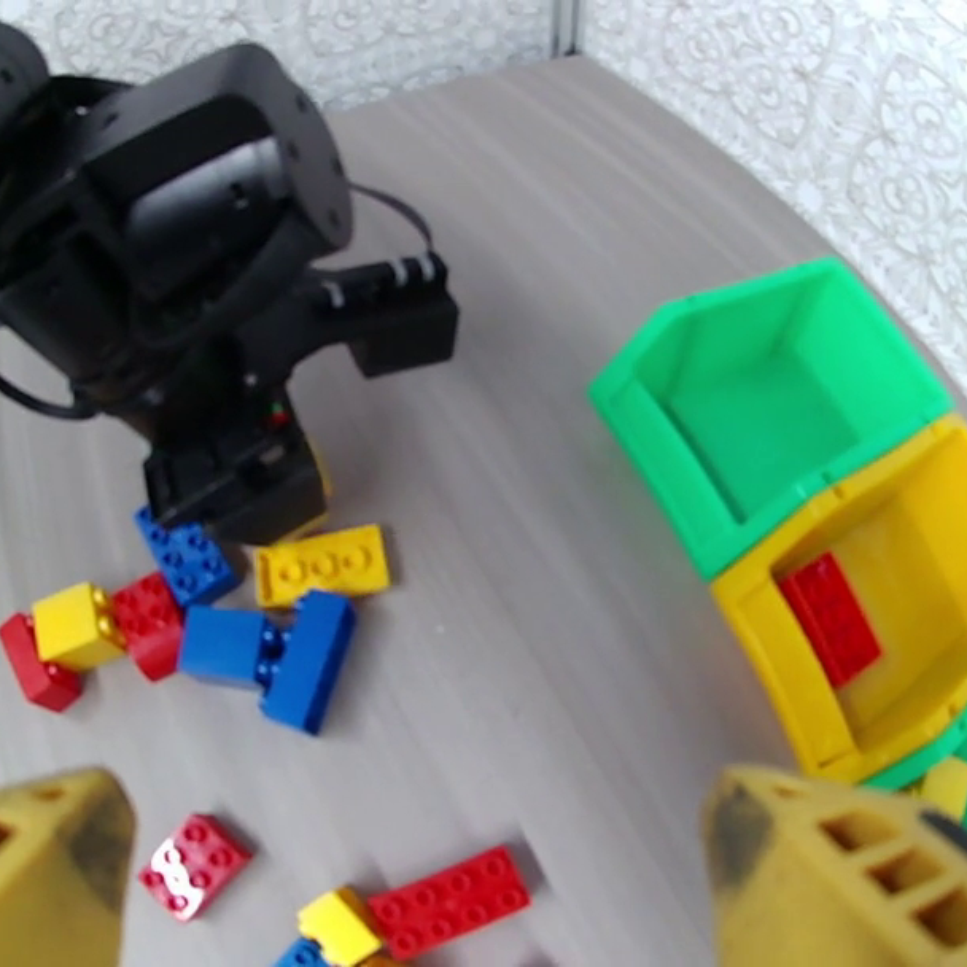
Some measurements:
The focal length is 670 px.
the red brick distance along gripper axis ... 15.9 centimetres
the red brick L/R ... right
